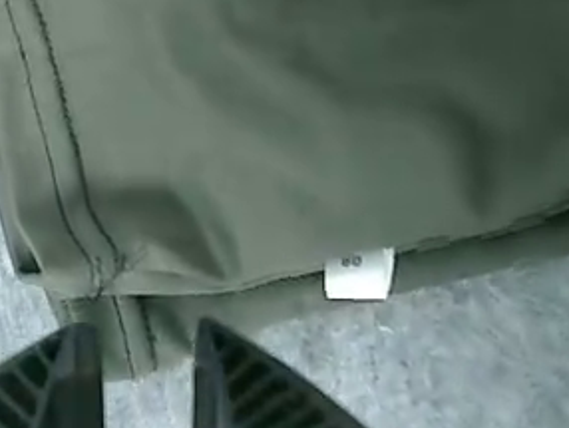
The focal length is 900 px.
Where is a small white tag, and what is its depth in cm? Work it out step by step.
Position in the image: (361, 277)
Edges: (323, 275), (392, 275)
Apparent size = 392 - 323 = 69 px
True size ≈ 1.7 cm
Distance from the camera = focal length * true size / apparent size = 900 * 1.7 / 69 = 22.2 cm
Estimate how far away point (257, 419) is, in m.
0.111
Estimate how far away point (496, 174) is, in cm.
22.0
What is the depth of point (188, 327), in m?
0.231
